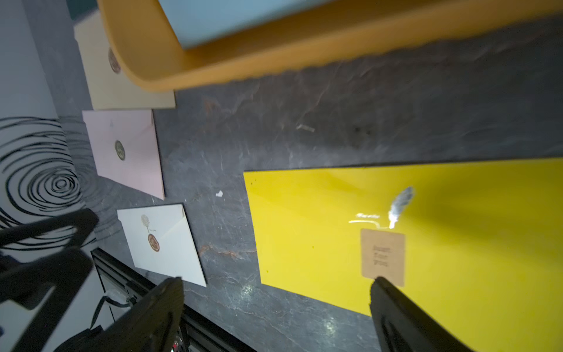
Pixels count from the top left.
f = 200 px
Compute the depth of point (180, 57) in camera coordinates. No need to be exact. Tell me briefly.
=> Measured from the camera, point (180, 57) is 16 cm away.
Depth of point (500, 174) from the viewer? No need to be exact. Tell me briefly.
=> The depth of point (500, 174) is 10 cm.
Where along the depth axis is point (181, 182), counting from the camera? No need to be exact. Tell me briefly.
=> The depth at point (181, 182) is 24 cm.
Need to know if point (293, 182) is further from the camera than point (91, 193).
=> no
